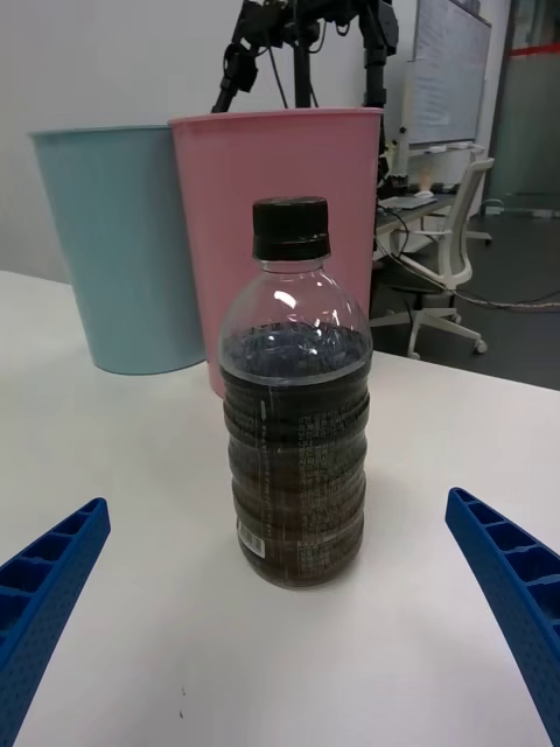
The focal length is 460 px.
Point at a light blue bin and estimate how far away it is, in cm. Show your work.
Position in the image: (117, 214)
Edge pixels: (100, 129), (141, 373)
Apparent size = sqrt((141 - 100)^2 + (373 - 129)^2) = 247 px
True size: about 21.6 cm
Depth = focal length * true size / apparent size = 460 * 21.6 / 247 = 40.2 cm
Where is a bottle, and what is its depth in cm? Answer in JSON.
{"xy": [294, 364], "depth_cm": 17.6}
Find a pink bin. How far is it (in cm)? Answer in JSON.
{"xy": [221, 169], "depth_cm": 30.2}
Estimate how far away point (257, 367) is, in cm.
17.9
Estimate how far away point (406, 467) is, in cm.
31.4
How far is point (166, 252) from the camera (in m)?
0.412
